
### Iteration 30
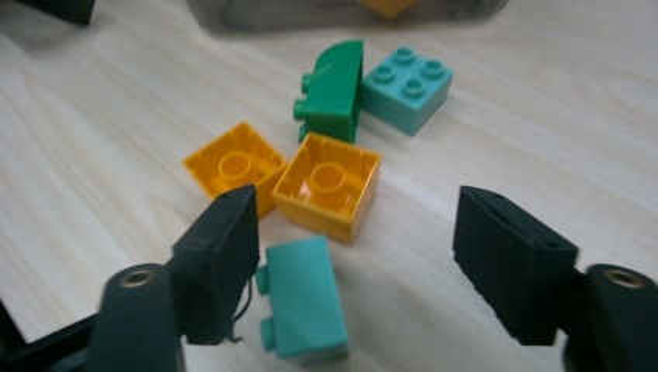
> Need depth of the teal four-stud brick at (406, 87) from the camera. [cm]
Around 14.9 centimeters.
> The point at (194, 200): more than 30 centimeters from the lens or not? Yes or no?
No.
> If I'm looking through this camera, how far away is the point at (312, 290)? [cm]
Around 10.7 centimeters.

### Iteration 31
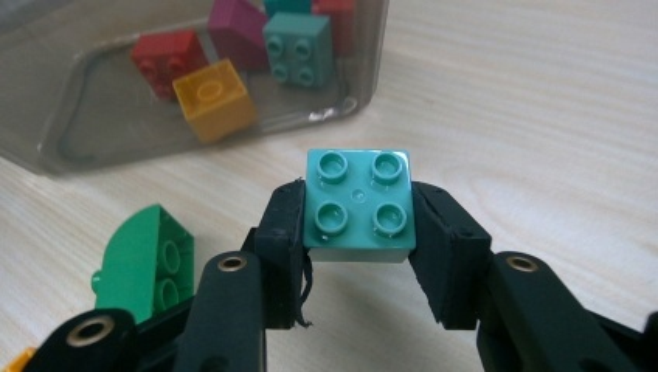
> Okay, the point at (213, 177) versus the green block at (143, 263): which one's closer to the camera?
The green block at (143, 263).
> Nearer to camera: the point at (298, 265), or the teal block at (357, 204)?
The point at (298, 265).
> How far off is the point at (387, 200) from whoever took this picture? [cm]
Around 9.8 centimeters.
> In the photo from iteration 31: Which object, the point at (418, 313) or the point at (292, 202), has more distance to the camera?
The point at (418, 313).
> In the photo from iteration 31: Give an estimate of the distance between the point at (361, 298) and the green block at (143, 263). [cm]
Around 8.1 centimeters.
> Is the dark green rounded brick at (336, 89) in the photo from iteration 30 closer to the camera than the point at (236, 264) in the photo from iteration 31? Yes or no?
No.
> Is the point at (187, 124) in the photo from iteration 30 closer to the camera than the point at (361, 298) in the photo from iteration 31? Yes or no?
No.
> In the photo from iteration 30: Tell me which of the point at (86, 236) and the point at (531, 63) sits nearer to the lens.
The point at (86, 236).
